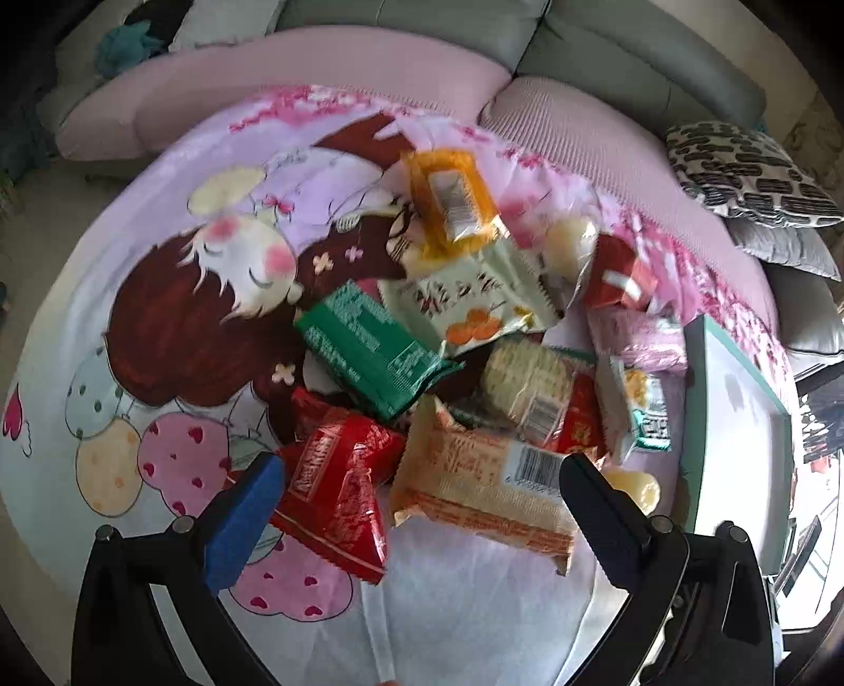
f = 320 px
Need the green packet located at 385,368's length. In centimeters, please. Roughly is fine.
I'd guess 7cm.

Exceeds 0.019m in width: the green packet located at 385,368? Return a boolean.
true

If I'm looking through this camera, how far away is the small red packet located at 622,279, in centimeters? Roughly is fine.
The depth is 18cm.

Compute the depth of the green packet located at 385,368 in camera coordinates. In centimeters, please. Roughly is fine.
I'd say 15cm.

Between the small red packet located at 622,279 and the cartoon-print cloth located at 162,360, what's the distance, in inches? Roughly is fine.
approx 12in

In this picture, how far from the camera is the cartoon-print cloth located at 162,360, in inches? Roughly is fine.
6in or so.

